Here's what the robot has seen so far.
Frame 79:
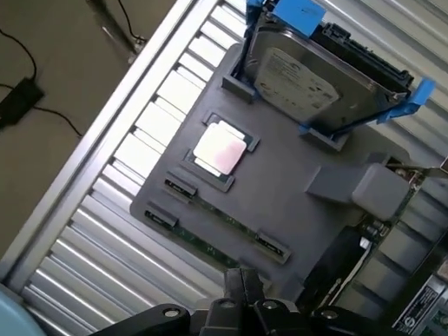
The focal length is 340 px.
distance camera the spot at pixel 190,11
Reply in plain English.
14.3 inches from the camera.
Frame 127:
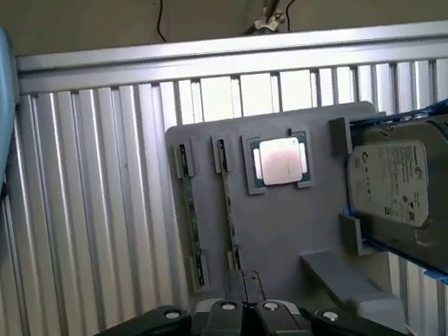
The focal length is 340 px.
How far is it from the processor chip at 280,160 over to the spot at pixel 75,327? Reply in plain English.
10.7 inches or so.
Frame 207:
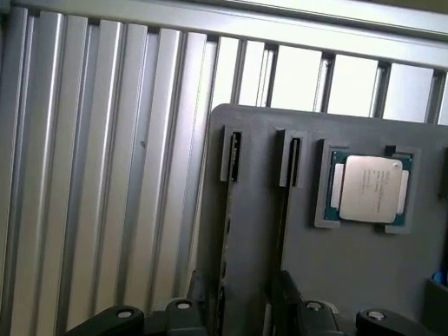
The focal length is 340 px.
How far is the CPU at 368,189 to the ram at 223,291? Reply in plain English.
Looks like 4.6 inches.
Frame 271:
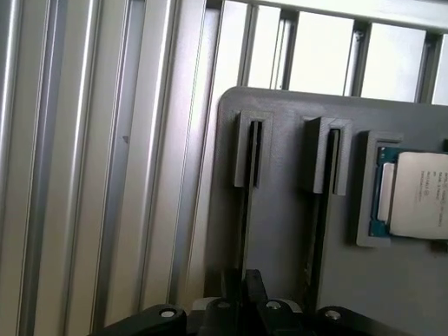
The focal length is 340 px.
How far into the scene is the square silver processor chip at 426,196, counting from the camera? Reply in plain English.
The square silver processor chip at 426,196 sits about 6.5 inches away.
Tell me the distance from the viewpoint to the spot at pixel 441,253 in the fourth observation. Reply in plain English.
Close to 7.1 inches.
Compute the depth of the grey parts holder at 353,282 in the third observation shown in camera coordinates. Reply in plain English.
9.3 inches from the camera.
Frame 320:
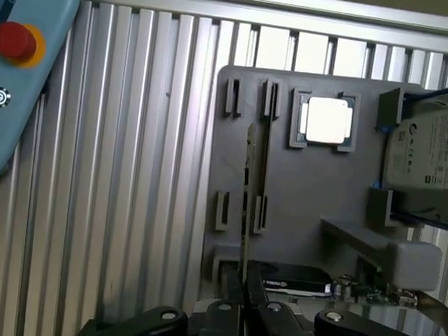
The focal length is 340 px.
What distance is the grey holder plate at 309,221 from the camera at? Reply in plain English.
I'd estimate 13.5 inches.
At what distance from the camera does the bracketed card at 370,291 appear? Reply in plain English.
About 11.2 inches from the camera.
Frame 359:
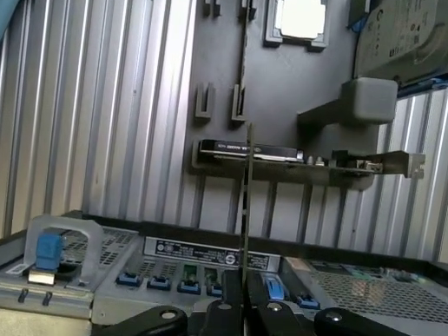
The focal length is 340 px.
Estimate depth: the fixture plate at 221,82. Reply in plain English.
Estimated at 14.1 inches.
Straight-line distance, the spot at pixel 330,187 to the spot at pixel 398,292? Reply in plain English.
It comes to 5.0 inches.
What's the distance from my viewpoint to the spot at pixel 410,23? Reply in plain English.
The depth is 10.9 inches.
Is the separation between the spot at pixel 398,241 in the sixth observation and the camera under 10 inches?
no
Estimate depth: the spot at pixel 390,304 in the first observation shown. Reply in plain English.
13.5 inches from the camera.
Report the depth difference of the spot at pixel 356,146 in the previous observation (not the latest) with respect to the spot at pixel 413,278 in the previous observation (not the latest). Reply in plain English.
5.4 inches more distance.
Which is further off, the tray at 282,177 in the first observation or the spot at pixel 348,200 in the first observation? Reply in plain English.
Probably the tray at 282,177 in the first observation.
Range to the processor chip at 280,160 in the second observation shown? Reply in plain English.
The camera is 12.8 inches from the processor chip at 280,160 in the second observation shown.
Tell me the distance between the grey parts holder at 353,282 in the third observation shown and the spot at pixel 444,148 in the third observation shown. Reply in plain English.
The distance is about 4.4 inches.
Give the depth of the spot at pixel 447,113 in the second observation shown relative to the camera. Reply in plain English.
It's about 8.1 inches away.
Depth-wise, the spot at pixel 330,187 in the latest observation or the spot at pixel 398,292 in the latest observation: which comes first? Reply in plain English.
The spot at pixel 398,292 in the latest observation sits closer.
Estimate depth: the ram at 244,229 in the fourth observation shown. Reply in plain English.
The ram at 244,229 in the fourth observation shown sits about 6.4 inches away.
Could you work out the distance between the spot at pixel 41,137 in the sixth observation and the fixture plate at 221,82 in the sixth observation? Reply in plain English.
The distance is about 7.8 inches.
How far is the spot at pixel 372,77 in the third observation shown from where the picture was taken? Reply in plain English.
It's about 9.5 inches away.
